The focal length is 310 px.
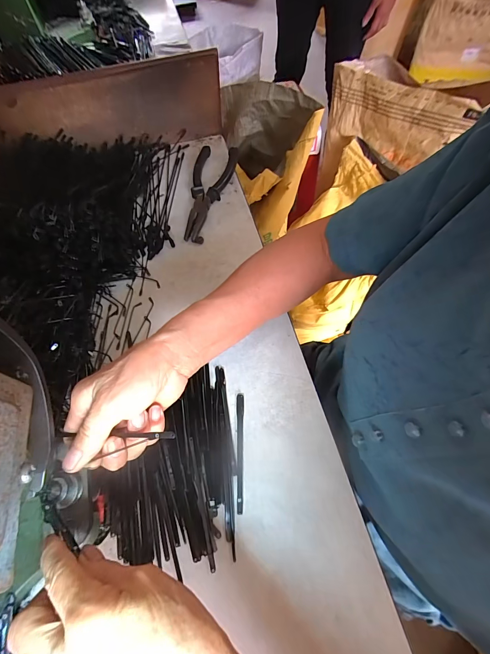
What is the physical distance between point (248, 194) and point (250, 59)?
1.259 meters

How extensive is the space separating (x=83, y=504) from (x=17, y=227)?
308 millimetres

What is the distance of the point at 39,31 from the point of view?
0.689 metres

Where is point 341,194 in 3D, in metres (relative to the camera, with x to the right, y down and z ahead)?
(0.269, -0.382, 0.880)

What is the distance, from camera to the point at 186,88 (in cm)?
46.3

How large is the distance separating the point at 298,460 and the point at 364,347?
122 mm

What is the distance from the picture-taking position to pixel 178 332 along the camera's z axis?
242mm

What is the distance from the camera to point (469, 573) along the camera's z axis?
0.638ft

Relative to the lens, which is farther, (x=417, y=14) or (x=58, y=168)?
(x=417, y=14)

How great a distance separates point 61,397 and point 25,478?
173 millimetres

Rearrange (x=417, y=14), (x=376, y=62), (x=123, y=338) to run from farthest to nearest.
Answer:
(x=417, y=14)
(x=376, y=62)
(x=123, y=338)

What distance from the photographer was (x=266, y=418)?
31.2 centimetres

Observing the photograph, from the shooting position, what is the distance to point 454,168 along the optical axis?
0.210 m

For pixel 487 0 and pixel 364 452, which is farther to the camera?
pixel 487 0

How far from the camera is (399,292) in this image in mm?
238

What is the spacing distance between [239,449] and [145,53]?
938 millimetres

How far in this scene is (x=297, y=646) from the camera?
242 millimetres

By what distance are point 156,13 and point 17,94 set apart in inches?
33.17

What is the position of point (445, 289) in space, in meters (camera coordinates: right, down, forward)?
(0.128, -0.025, 0.208)

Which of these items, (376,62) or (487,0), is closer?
(376,62)

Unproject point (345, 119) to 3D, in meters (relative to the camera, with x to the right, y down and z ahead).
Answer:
(0.292, -0.621, 0.907)

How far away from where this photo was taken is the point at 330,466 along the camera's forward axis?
0.293m

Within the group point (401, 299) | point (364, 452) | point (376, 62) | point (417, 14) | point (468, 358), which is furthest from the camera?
point (417, 14)
